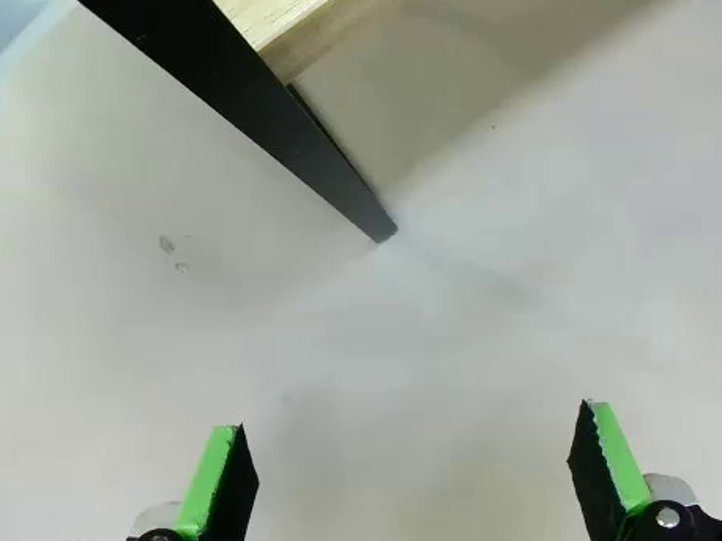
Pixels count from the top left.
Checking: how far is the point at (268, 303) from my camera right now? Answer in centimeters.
24.8
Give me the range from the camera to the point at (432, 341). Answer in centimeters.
23.5
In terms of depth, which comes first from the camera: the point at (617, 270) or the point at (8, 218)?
point at (617, 270)
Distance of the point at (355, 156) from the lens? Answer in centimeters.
24.8
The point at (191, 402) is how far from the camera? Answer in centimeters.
25.0
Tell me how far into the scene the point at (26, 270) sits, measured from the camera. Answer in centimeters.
27.4
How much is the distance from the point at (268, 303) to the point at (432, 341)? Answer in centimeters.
7.3
